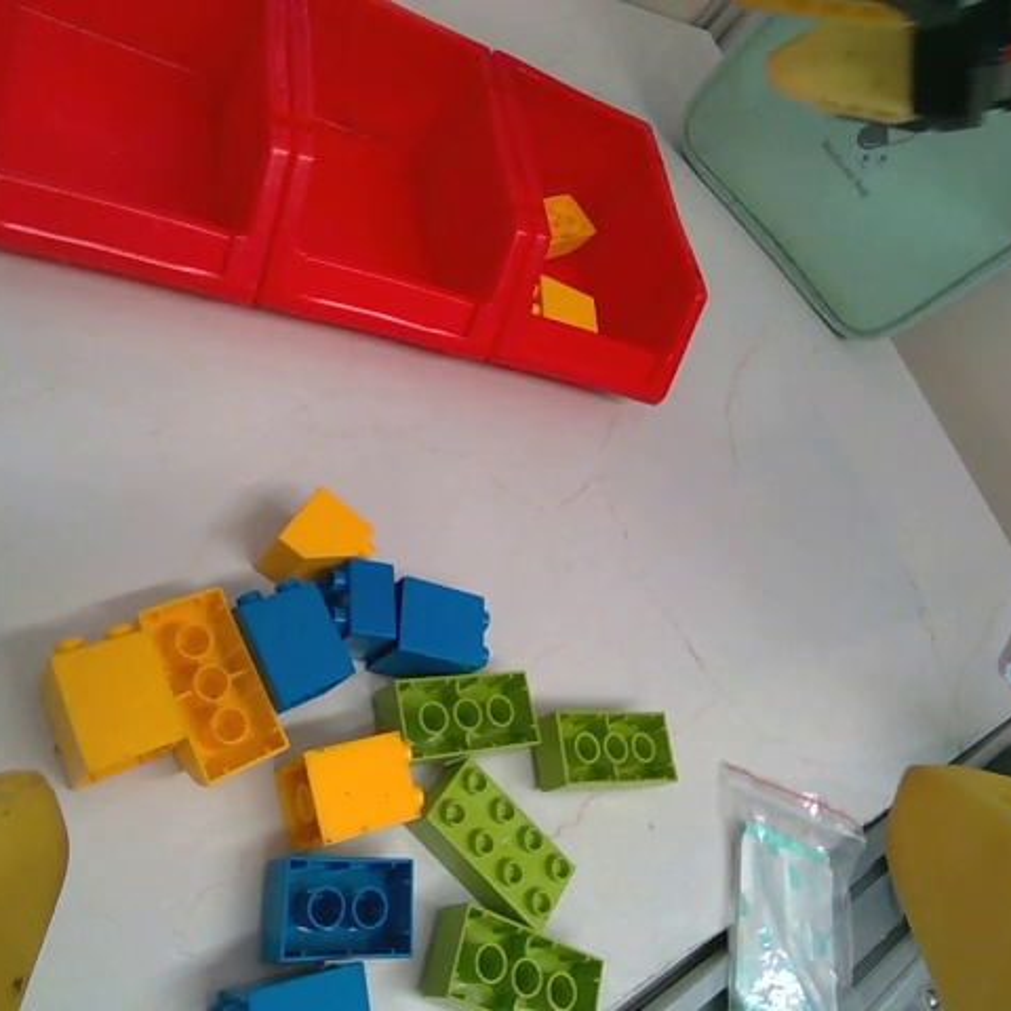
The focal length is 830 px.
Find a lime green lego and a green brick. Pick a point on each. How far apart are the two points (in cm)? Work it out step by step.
Lime green lego: pixel (451, 717), depth ≈ 33.0 cm
Green brick: pixel (470, 826), depth ≈ 31.6 cm
Difference in the image plane ≈ 3.9 cm
Depth difference = 33.0 - 31.6 = 1.4 cm
Distance = √(difference in the image plane² + depth difference²) = √(3.9² + 1.4²) = 4.1 cm
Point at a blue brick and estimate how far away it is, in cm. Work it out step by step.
Position in the image: (329, 906)
Opposite edges: (264, 910), (411, 910)
Span in pixels = 411 - 264 = 147 px
Physical span ≈ 5.1 cm
Depth = focal length · physical span / span in pixels = 830 · 5.1 / 147 = 28.8 cm
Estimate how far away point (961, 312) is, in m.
0.754
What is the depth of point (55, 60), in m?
0.395
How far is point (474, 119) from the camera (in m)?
0.448
